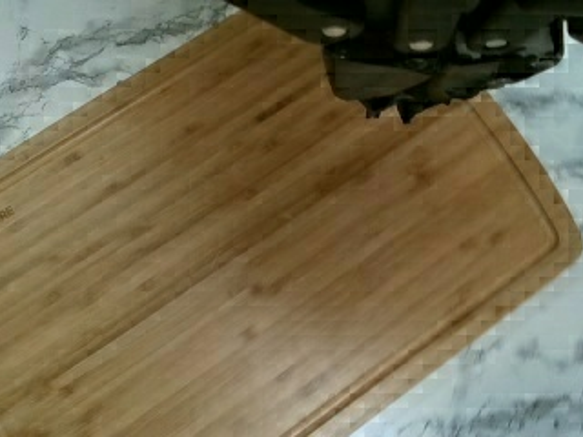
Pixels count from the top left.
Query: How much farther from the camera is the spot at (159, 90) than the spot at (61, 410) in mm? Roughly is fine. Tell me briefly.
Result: by 55 mm
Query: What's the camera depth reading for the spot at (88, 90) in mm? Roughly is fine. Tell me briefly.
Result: The depth is 439 mm.
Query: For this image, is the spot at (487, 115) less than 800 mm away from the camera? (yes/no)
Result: Yes
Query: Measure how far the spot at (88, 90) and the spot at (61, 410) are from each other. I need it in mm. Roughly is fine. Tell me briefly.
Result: My estimate is 236 mm.
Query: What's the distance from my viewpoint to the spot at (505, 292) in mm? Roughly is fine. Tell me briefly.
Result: 383 mm, roughly.
